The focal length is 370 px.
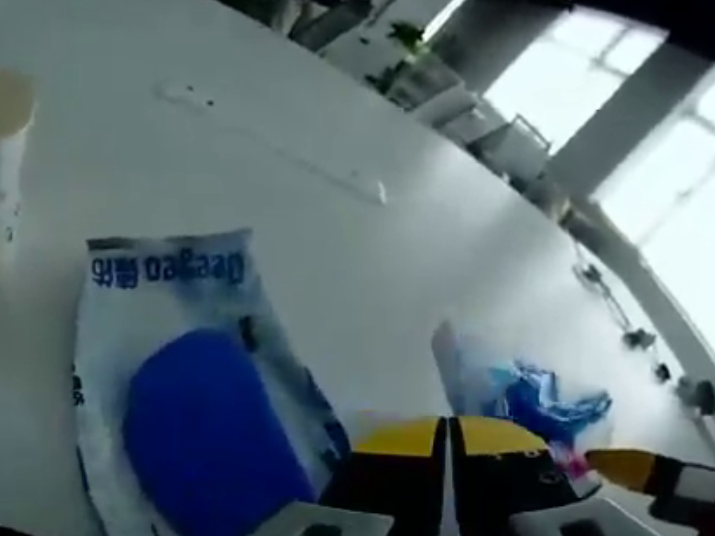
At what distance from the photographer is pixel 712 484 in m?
0.11

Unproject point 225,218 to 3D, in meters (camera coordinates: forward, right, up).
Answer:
(0.261, -0.099, 0.035)

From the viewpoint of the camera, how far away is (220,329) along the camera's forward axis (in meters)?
0.18

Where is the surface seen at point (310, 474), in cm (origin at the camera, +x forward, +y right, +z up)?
(15.7, -2.7, -9.8)

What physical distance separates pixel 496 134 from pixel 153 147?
2326mm

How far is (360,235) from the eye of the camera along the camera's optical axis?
355mm

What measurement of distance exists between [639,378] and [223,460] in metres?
0.80

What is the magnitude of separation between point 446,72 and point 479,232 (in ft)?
8.99

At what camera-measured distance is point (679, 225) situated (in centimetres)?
169.4

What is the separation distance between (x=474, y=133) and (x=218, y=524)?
10.675ft

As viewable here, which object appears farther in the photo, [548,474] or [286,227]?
[286,227]

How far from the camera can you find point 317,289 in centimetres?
26.7

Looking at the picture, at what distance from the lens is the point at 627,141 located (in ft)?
6.98

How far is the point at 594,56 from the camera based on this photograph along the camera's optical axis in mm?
2613

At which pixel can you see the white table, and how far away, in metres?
(246, 206), 0.284 metres

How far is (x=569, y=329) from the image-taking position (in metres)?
0.52

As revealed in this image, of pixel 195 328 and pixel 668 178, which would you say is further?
pixel 668 178
